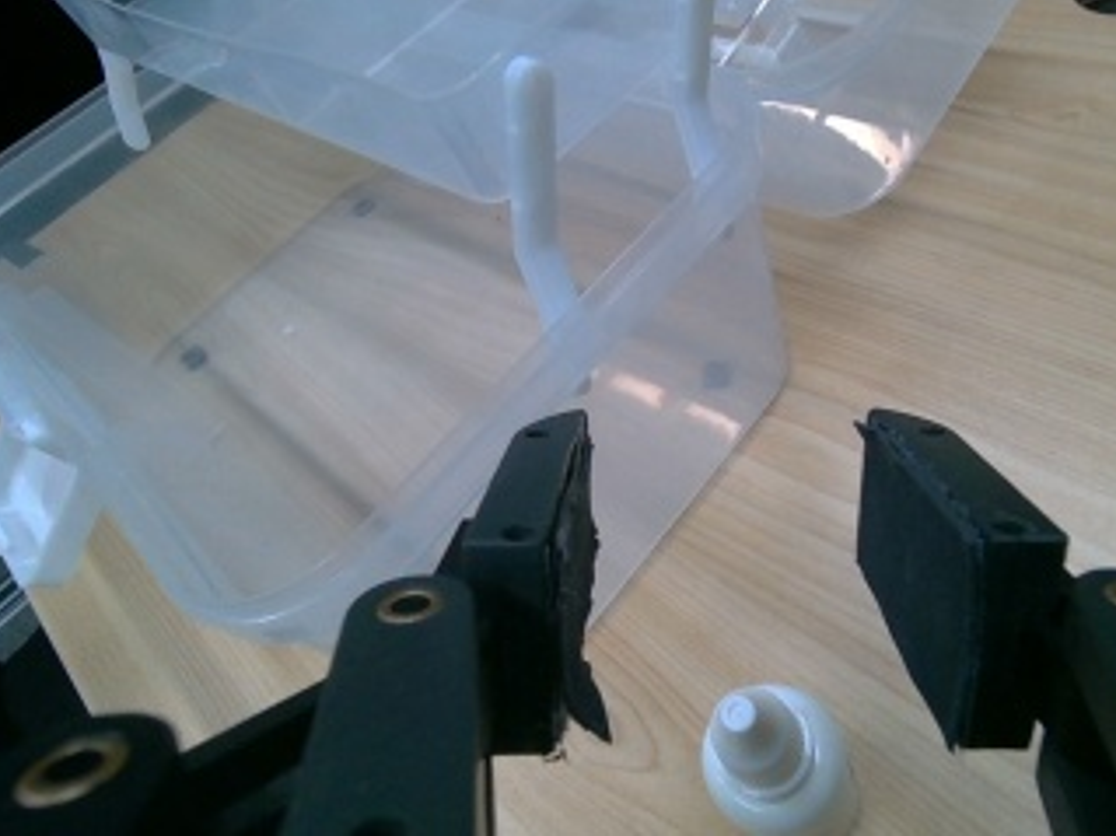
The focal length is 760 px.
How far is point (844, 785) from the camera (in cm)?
16.2
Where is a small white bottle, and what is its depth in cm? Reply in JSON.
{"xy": [774, 757], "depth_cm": 13.8}
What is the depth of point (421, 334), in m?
0.347
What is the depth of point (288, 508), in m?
0.308
